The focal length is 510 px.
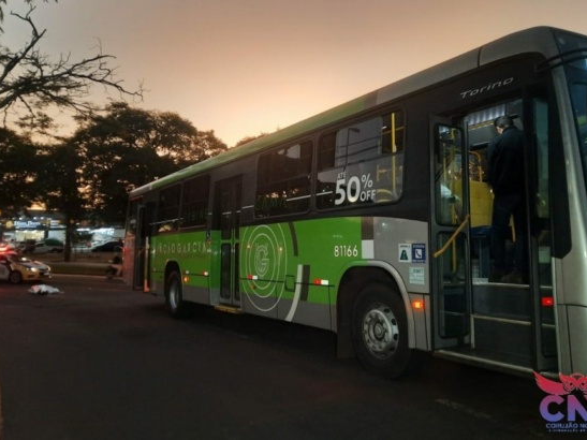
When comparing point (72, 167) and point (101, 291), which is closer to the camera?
point (101, 291)

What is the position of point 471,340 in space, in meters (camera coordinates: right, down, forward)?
(1.75, 1.18, 4.93)

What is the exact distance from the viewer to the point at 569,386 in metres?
3.89

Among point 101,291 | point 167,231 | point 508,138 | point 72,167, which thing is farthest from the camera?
point 72,167

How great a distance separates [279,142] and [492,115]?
10.2ft

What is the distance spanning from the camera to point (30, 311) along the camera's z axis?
1280 centimetres

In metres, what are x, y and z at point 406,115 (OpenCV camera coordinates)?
(1.22, -1.13, 5.47)

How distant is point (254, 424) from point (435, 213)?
8.66 ft

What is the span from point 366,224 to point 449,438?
2569mm

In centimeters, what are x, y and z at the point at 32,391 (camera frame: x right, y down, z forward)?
(-292, 192, 580)

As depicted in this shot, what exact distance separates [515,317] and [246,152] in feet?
18.5

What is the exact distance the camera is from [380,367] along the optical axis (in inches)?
223

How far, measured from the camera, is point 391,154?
18.7 feet

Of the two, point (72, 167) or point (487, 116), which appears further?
point (72, 167)

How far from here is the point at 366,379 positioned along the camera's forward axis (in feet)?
19.1

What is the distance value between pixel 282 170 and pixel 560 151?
14.6 ft

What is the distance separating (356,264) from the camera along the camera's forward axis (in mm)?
5985

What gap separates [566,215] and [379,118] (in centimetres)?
256

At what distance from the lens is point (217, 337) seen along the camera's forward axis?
8.97m

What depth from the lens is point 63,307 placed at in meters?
13.6

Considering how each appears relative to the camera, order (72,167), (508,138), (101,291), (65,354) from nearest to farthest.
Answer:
(508,138), (65,354), (101,291), (72,167)

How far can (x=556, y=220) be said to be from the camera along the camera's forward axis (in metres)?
3.95
